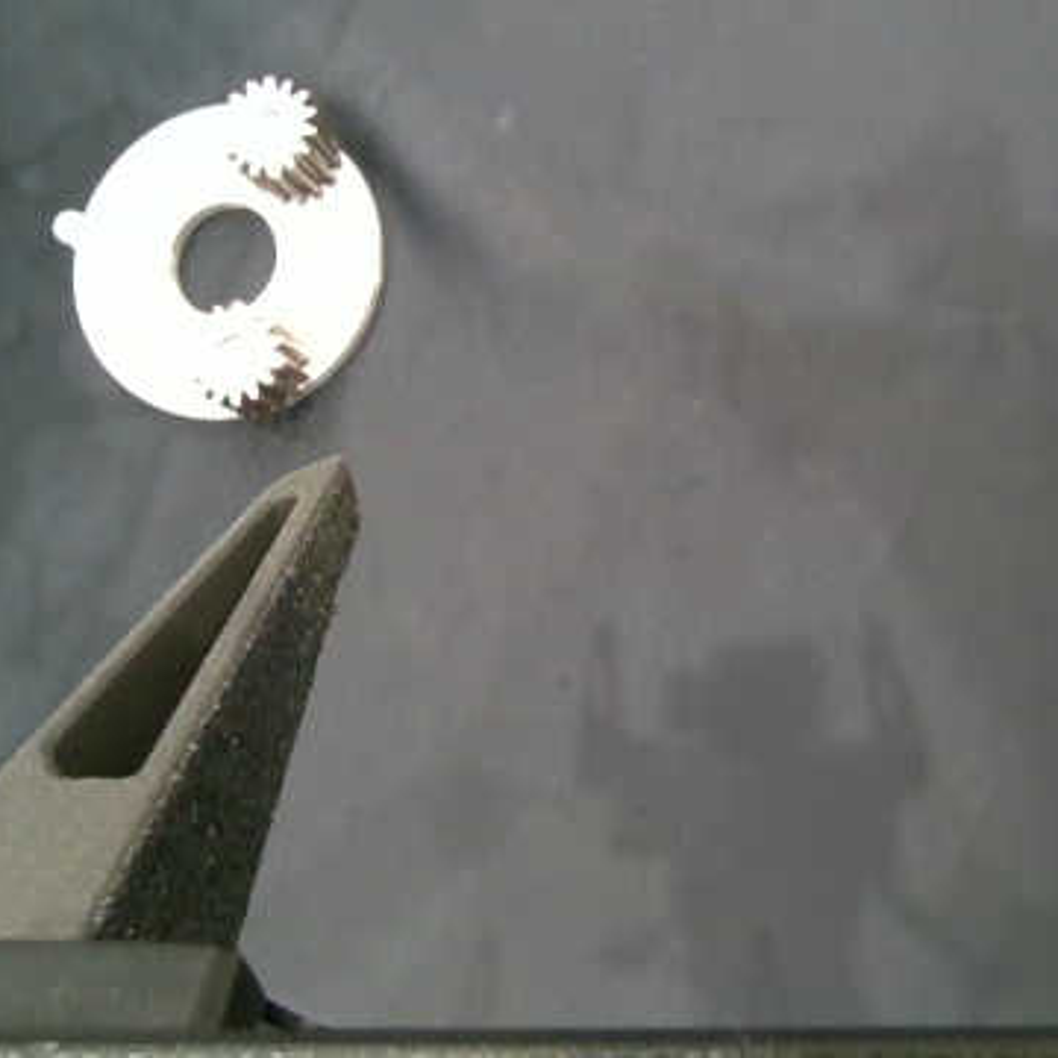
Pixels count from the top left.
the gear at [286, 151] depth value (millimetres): 381
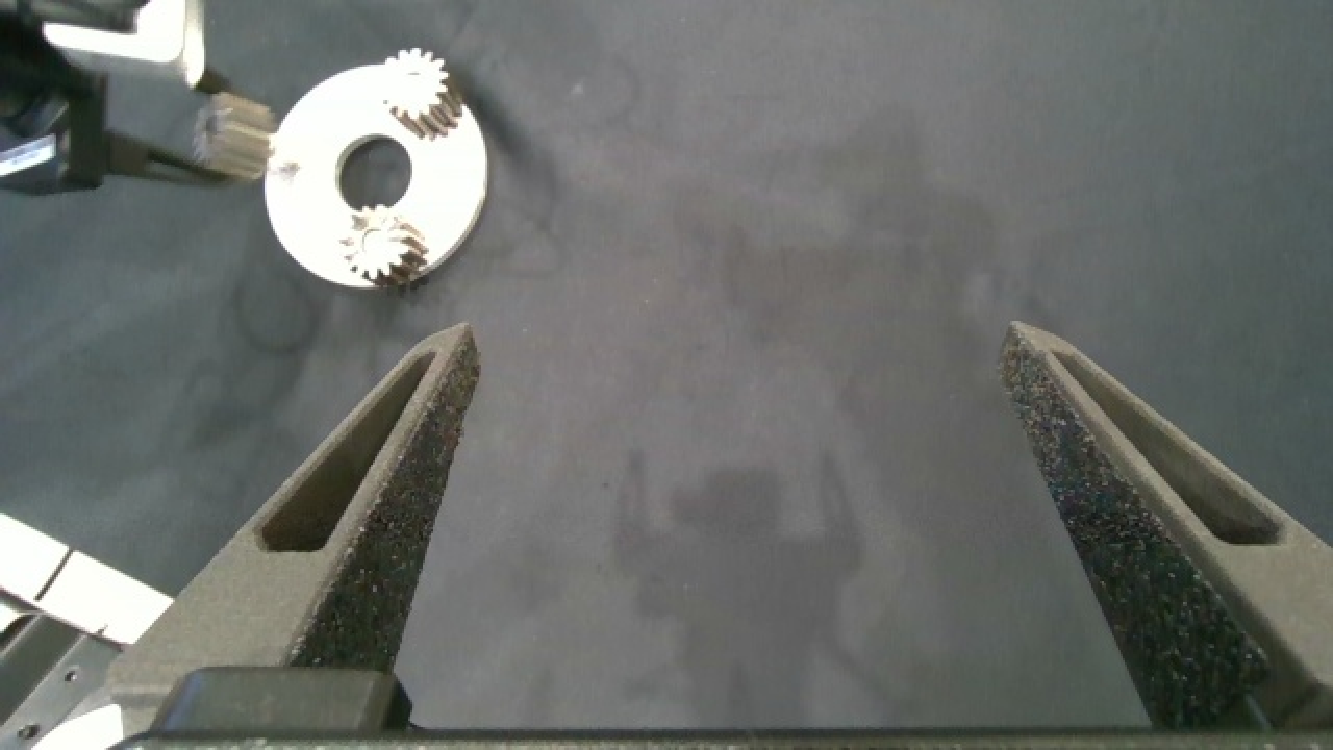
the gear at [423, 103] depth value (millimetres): 379
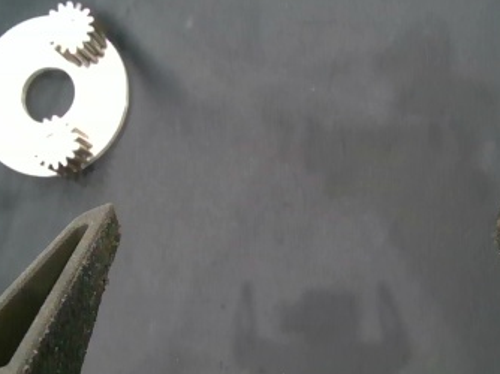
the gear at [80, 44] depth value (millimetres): 382
